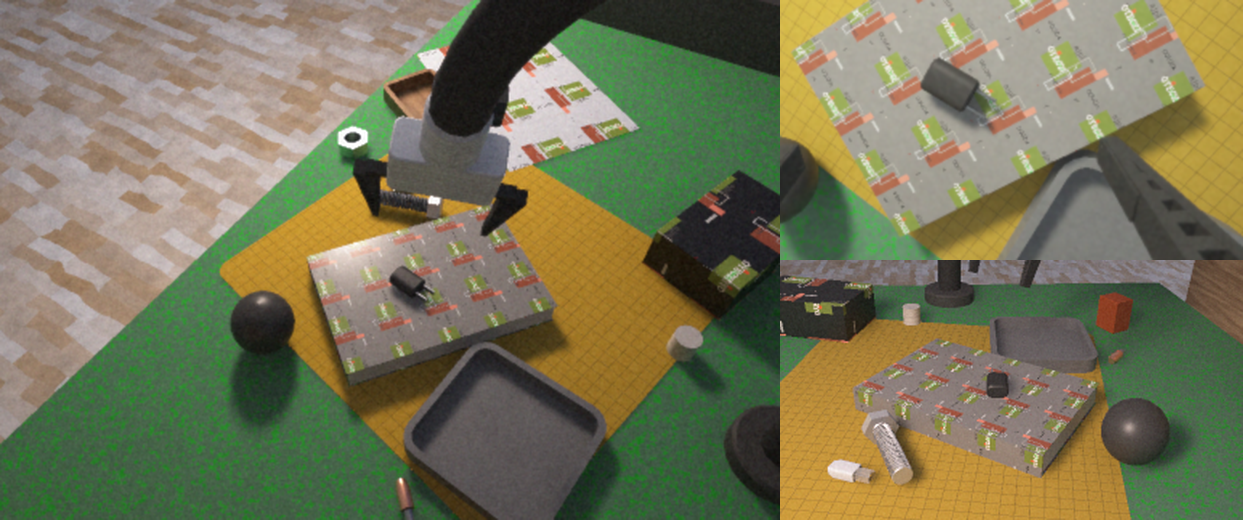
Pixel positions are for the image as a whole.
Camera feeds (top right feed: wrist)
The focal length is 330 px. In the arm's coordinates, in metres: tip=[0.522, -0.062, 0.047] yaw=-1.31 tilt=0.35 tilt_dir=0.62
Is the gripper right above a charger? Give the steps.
Charger: at (953, 86)
Spot straight below the gripper: (986, 98)
Error right in the image ≈ -0.020 m
Error up in the image ≈ 0.011 m
Image right, in the arm's axes = (cos(yaw), sin(yaw)) = (cos(-1.31), sin(-1.31)) = (0.258, -0.966)
Image up, in the arm's axes = (-sin(yaw), cos(yaw)) = (0.966, 0.258)
Move = error right · image right + error up · image up = -0.020 · (0.258, -0.966) + 0.011 · (0.966, 0.258) = (0.005, 0.022) m
Target = tip + move = (0.522, -0.062) + (0.005, 0.022) = (0.527, -0.040) m
Distance to move = √(0.005² + 0.022²) = 0.023 m
Lined up (within 0.02 m)? 0.023 ≥ 0.02, so no
